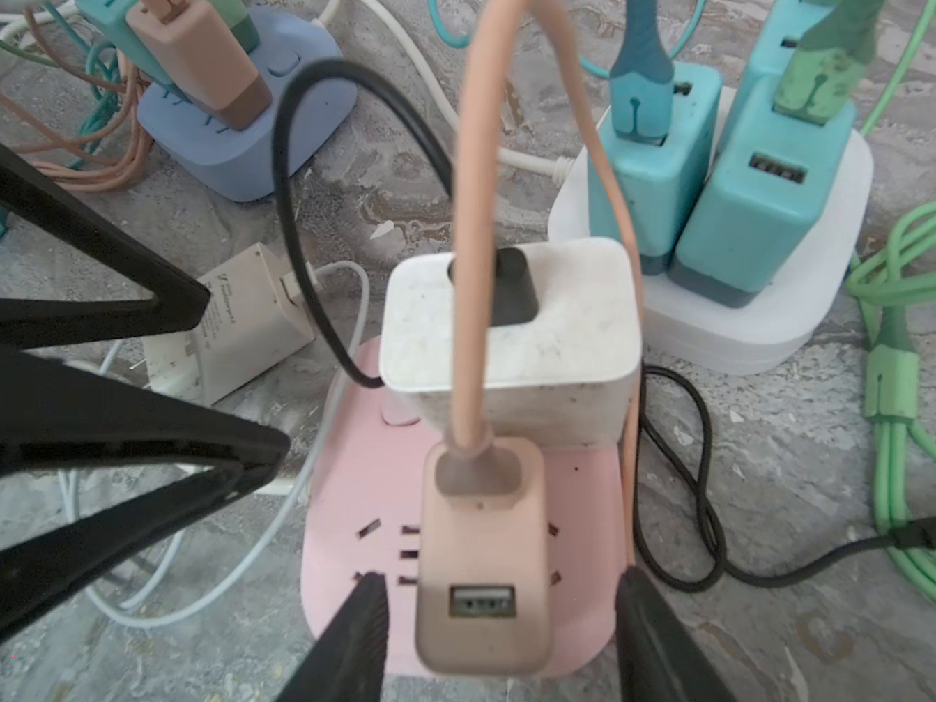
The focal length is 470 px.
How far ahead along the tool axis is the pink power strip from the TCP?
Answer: Around 43 mm to go.
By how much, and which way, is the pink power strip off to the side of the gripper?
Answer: That's 37 mm left.
